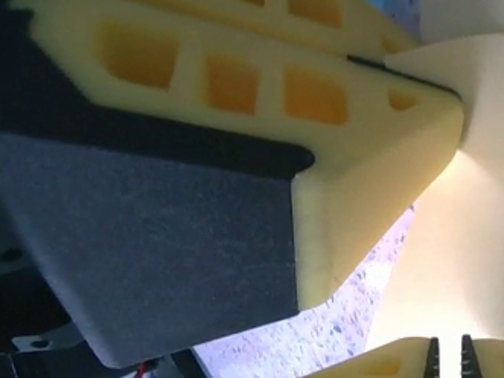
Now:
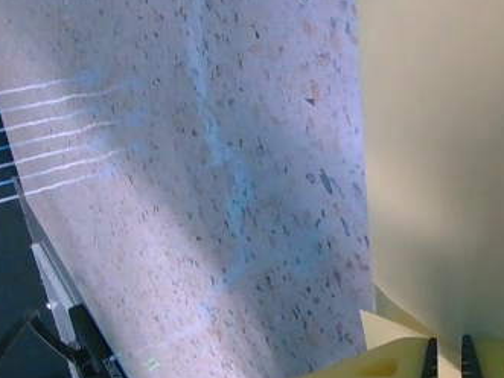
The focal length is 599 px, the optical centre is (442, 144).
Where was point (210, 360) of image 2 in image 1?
hidden
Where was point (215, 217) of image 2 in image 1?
hidden
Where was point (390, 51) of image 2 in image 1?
out of view
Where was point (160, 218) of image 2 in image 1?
hidden
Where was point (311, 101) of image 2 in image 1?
out of view
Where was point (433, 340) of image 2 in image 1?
on the gripper
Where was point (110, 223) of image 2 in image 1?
hidden
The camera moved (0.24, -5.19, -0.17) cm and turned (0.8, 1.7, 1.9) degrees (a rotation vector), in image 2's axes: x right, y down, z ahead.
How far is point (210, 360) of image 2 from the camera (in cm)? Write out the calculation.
In image 1: hidden, so can't triangulate
Estimated depth ~ 21.9 cm
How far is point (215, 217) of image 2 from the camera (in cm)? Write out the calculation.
In image 1: hidden, so can't triangulate
Estimated depth ~ 17.1 cm
